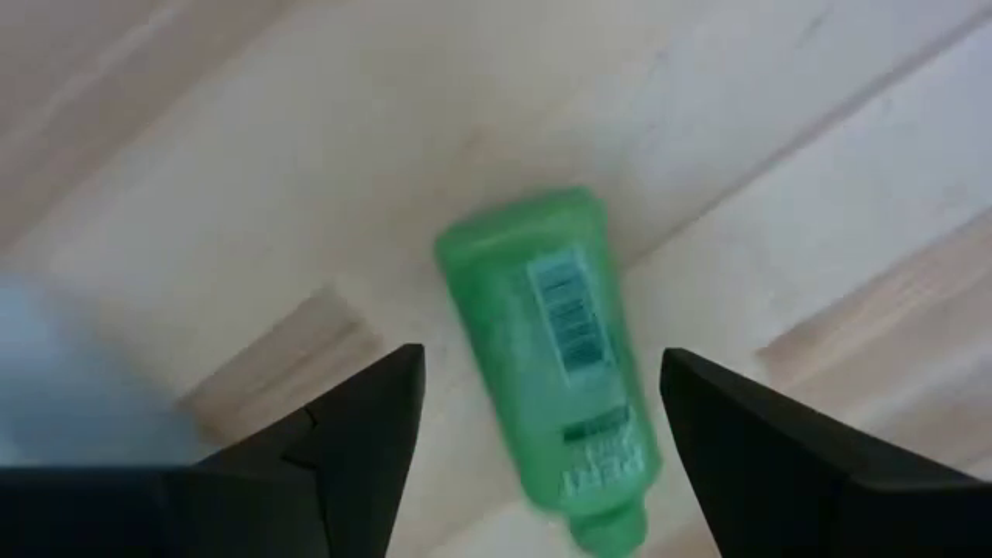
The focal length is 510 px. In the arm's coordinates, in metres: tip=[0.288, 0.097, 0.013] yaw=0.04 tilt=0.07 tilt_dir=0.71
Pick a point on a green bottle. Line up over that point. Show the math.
Green bottle: at (524, 262)
Going straight down, the gripper lands at: (547, 367)
Gap right in the image ≈ -0.005 m
Gap up in the image ≈ 0.023 m
Image right, in the arm's axes = (cos(yaw), sin(yaw)) = (cos(0.04), sin(0.04)) = (0.999, 0.040)
Image up, in the arm's axes = (-sin(yaw), cos(yaw)) = (-0.040, 0.999)
Move = gap right × image right + gap up × image up = -0.005 × (0.999, 0.040) + 0.023 × (-0.040, 0.999) = (-0.006, 0.023) m
New position = tip + move = (0.288, 0.097) + (-0.006, 0.023) = (0.282, 0.120) m
Distance to move = √((-0.006)² + 0.023²) = 0.024 m
Already lined up (within 0.02 m)? 0.024 ≥ 0.02, so no
